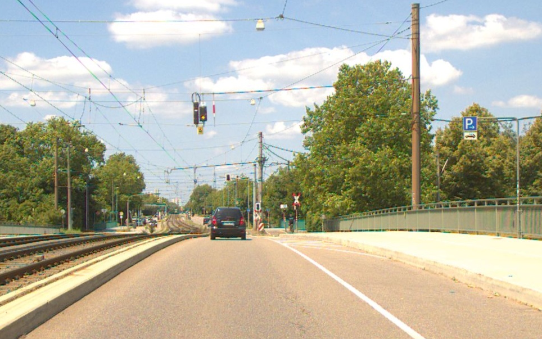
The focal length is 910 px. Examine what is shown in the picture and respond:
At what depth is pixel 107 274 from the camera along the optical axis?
16.2 m

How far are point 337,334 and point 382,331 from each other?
1.81 ft

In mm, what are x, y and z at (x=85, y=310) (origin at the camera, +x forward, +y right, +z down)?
(11910, -2444, 1776)

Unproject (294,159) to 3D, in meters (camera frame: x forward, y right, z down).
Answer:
(78.39, 2.05, -0.80)

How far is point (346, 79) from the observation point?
7852 centimetres

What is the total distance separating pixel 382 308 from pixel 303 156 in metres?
66.2

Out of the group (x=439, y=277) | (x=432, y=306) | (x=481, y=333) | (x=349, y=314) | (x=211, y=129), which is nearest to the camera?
(x=481, y=333)

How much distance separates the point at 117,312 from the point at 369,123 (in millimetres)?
65630

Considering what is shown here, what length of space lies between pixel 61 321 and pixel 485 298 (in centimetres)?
658

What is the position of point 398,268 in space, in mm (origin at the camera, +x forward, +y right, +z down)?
(20505, 2874, 2125)

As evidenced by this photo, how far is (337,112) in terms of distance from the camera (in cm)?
7802

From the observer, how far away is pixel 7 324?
29.7ft

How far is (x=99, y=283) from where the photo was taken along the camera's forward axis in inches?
603

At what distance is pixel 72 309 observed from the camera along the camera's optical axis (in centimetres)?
1201

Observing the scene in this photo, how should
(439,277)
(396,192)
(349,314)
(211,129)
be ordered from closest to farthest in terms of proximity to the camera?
1. (349,314)
2. (439,277)
3. (211,129)
4. (396,192)

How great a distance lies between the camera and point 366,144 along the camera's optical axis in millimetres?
77415

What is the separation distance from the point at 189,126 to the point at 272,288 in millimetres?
32970

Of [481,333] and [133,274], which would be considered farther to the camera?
[133,274]

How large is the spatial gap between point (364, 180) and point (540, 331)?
211 ft

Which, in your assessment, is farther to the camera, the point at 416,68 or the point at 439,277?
the point at 416,68

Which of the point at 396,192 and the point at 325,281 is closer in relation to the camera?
the point at 325,281

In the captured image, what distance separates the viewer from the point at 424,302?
13.2 m

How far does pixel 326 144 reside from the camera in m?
78.7
